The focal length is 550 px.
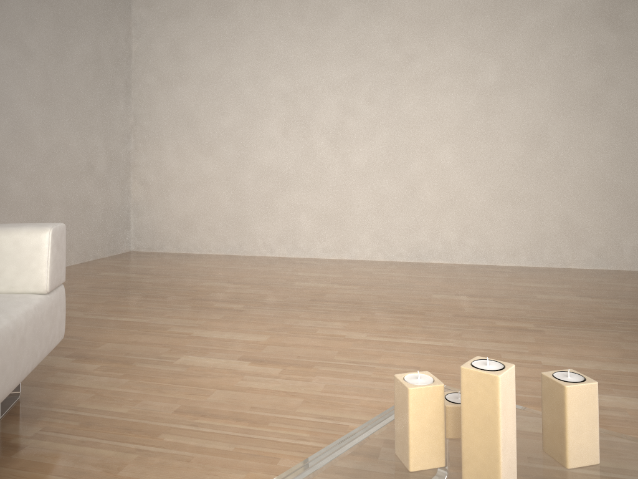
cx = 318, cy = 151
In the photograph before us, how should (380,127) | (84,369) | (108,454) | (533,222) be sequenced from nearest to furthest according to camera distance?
(108,454) < (84,369) < (533,222) < (380,127)

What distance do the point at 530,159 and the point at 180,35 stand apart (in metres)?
3.25

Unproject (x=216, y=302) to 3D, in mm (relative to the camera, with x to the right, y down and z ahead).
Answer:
(-583, 857, 3105)

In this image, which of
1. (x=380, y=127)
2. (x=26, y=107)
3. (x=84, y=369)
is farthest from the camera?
(x=380, y=127)

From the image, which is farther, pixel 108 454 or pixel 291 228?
pixel 291 228

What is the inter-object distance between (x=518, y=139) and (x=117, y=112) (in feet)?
11.4

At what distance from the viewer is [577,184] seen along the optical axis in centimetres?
414

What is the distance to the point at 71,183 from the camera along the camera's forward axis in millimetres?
4383

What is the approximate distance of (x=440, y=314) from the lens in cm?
283

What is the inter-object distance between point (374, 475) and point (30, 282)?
4.05 feet

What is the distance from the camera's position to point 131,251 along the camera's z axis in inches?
202

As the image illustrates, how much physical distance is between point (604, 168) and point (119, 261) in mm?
3926

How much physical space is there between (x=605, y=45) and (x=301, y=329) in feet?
10.5

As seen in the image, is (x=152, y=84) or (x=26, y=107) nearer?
(x=26, y=107)

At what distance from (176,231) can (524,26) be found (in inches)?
137

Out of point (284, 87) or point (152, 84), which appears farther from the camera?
point (152, 84)

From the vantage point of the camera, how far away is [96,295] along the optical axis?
329 centimetres

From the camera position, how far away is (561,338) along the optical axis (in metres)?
2.41

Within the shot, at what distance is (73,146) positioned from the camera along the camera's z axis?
174 inches

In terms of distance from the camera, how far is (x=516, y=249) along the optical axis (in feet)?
13.9

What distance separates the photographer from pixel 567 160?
4.16 metres

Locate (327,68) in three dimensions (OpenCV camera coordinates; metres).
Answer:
(0.07, -0.71, 4.69)

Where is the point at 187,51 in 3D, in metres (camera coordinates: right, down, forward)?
(-1.21, -0.93, 5.05)
